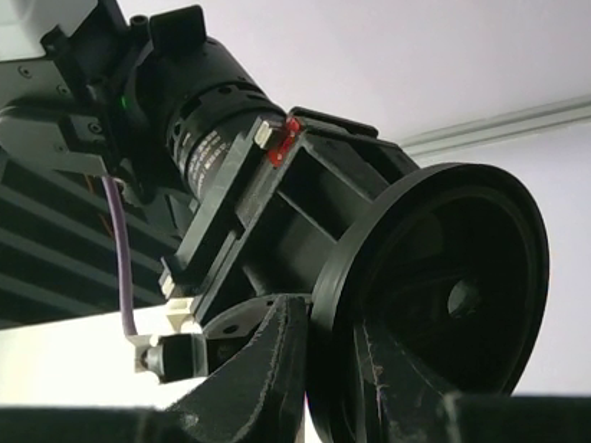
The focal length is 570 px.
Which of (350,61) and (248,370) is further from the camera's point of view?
(350,61)

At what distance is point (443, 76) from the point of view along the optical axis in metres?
0.795

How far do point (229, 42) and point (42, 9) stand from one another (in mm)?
522

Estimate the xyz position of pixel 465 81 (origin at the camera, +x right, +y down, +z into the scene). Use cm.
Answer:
(24.5, -20.2, 80.2)

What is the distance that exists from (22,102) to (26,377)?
1157 millimetres

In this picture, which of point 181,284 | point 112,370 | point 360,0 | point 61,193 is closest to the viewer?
point 181,284

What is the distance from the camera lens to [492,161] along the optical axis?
903 millimetres

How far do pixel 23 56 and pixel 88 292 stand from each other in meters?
1.737

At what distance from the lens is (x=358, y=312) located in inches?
5.02

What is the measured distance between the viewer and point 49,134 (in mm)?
277

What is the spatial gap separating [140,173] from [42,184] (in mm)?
1670

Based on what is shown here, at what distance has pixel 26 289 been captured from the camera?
1.704 m

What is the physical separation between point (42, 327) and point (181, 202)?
1.140 metres

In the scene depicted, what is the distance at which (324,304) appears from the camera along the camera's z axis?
0.127 meters

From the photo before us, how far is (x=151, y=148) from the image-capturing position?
307mm

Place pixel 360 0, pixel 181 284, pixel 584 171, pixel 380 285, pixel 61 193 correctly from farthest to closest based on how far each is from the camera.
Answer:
pixel 61 193 → pixel 584 171 → pixel 360 0 → pixel 181 284 → pixel 380 285

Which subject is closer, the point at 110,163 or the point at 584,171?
the point at 110,163

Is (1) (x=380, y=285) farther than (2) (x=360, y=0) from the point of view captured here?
No

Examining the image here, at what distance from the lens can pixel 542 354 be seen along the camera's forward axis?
752mm

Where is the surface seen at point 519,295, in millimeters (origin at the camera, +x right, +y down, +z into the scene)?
(69, 23, 167)

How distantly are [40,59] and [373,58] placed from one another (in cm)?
57.3

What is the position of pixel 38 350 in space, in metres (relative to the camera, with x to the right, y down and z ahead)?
(-0.567, 0.286, 1.284)

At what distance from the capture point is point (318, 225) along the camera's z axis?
7.85 inches
